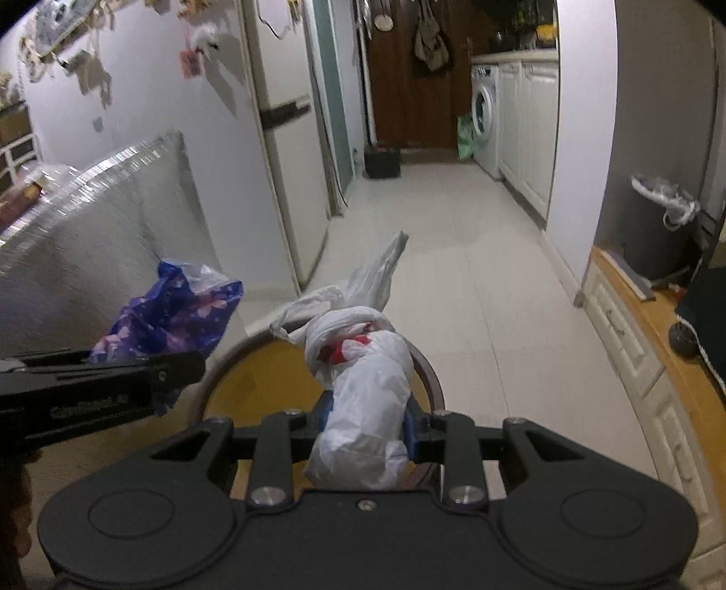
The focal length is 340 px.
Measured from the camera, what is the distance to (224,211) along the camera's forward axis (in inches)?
41.76

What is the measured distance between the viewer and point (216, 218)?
1078mm

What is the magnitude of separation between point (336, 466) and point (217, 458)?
36 mm

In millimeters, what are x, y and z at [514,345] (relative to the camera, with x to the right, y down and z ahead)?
(454, 97, 1003)

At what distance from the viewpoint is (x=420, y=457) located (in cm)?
9.4

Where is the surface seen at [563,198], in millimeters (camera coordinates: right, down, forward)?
(774, -467, 1141)

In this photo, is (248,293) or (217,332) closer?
(217,332)

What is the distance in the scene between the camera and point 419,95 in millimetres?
2433

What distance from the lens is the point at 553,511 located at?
0.153 ft

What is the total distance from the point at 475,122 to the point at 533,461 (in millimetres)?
2741

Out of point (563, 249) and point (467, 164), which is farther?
point (467, 164)

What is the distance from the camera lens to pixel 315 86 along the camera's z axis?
4.345 ft

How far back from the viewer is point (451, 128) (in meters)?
2.595

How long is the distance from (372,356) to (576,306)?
1235 millimetres

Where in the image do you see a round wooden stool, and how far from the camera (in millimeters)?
[258,376], 390 millimeters

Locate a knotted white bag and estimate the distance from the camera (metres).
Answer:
(367, 390), 0.111 metres

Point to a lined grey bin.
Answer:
(657, 231)

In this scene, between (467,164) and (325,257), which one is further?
(467,164)

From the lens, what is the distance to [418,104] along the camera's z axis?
8.138 ft

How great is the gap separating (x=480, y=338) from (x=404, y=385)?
0.981 meters
